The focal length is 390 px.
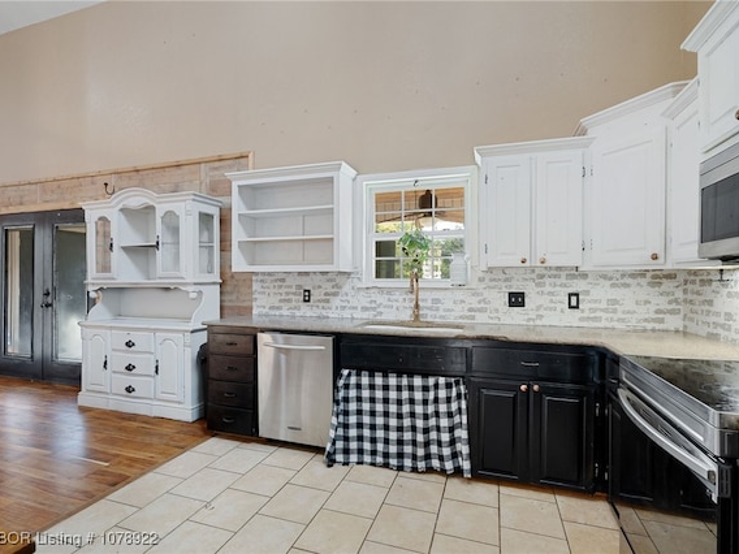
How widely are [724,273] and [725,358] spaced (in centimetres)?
81

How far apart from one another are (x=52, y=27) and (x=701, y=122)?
6.72m

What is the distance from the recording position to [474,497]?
2.32 m

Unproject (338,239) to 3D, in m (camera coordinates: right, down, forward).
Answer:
(-0.25, -0.31, 3.28)

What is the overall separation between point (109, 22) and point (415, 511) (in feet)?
19.2

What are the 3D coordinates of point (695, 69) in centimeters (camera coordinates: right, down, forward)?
(227, -144, 272)

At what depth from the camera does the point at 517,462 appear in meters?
2.41

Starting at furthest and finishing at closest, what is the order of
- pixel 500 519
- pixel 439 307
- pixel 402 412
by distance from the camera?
pixel 439 307 → pixel 402 412 → pixel 500 519

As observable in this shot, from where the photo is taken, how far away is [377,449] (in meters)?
2.66

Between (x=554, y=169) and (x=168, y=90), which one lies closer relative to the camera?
(x=554, y=169)

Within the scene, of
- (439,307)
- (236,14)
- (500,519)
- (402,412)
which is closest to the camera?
(500,519)

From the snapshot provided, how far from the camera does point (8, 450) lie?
2.93 meters

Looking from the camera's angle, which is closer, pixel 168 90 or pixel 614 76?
pixel 614 76

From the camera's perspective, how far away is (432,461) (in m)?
2.54

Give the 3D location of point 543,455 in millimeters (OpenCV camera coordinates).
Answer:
(1049, 1079, 2366)

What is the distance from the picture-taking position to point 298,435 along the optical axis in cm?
293

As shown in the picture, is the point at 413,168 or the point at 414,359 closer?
the point at 414,359

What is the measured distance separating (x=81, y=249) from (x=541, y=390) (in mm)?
5312

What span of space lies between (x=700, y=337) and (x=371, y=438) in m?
2.18

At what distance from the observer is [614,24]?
9.53 ft

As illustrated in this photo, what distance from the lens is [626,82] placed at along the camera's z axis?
2887mm

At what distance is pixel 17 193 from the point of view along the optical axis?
504cm

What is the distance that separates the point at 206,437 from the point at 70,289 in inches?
117
